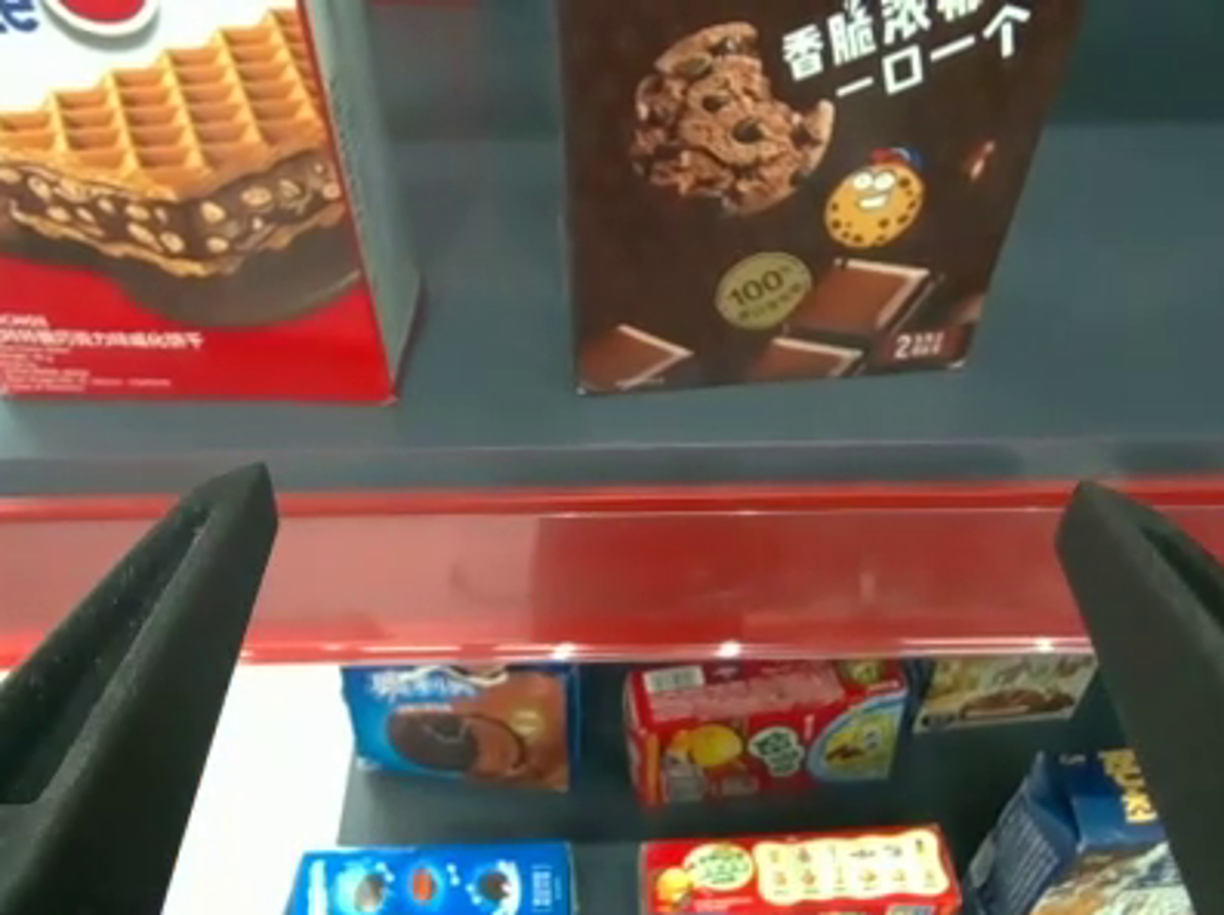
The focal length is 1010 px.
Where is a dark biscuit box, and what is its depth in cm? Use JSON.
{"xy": [815, 186], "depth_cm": 17.5}
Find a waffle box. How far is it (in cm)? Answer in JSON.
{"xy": [127, 186], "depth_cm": 18.3}
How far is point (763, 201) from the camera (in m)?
0.178
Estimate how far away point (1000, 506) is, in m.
0.202
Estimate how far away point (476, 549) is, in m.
0.207
